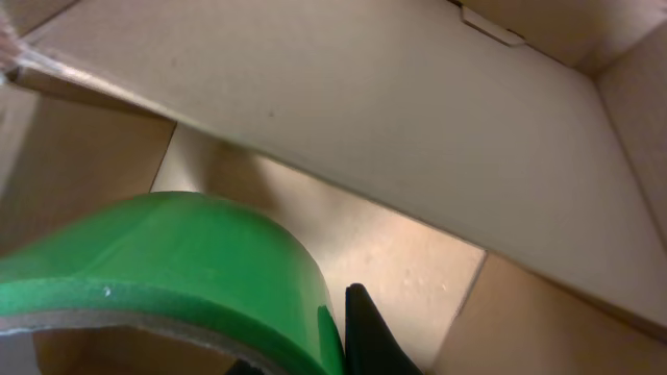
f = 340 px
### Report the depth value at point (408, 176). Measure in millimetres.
92 millimetres

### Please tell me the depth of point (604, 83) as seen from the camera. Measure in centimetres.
16.7 centimetres

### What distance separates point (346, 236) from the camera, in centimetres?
18.4 centimetres

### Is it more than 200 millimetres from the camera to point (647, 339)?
Nope

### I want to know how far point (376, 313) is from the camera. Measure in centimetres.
7.4 centimetres

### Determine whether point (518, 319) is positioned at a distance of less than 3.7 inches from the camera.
Nope

